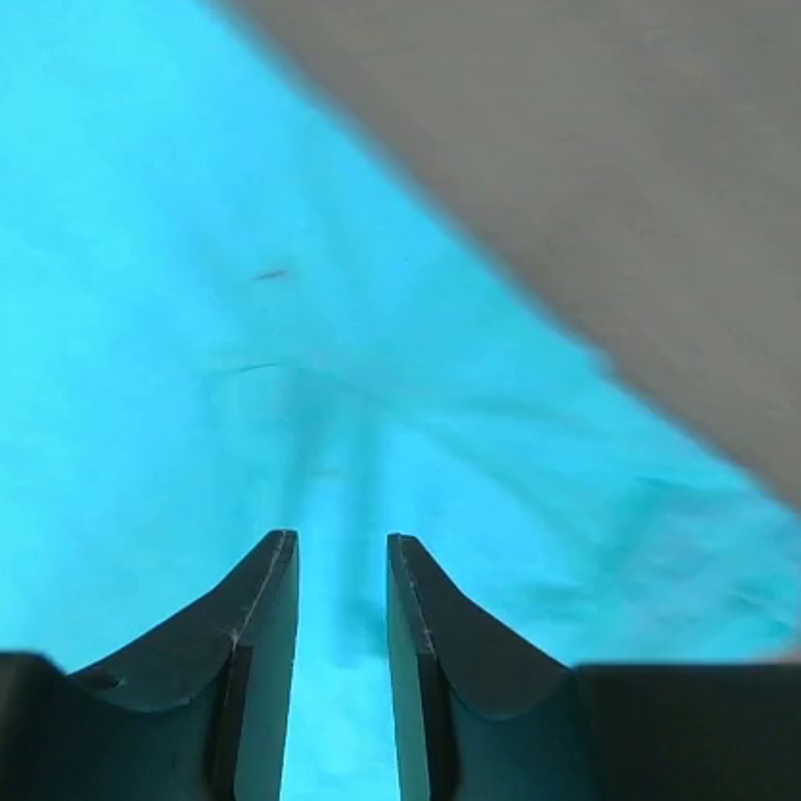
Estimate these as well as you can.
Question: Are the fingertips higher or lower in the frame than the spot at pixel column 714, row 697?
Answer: higher

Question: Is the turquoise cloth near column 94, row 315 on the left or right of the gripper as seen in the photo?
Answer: left

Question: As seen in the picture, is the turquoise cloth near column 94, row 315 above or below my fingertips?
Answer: above

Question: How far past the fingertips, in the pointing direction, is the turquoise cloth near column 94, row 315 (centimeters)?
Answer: 15.8 centimetres

